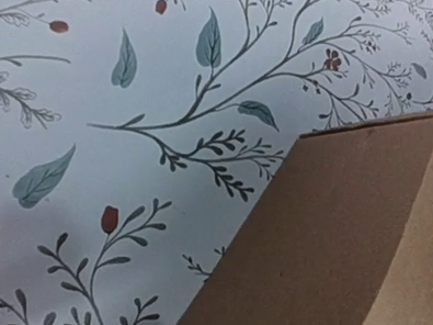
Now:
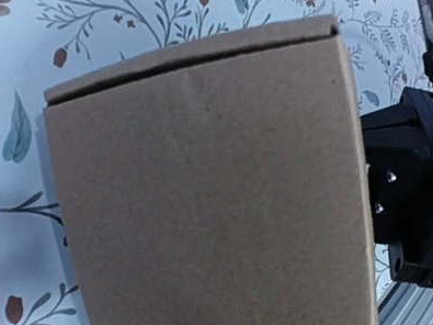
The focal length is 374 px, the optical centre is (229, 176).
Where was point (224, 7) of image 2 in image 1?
out of view
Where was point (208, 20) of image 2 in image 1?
out of view
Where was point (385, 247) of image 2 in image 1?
out of view
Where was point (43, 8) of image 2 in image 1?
out of view
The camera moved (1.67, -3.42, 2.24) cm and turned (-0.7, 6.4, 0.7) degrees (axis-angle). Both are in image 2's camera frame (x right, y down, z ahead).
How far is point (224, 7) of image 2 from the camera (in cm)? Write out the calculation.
In image 1: out of view, so can't triangulate
Depth ~ 18.6 cm
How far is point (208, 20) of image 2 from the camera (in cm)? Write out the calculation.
In image 1: out of view, so can't triangulate
Depth ~ 18.0 cm
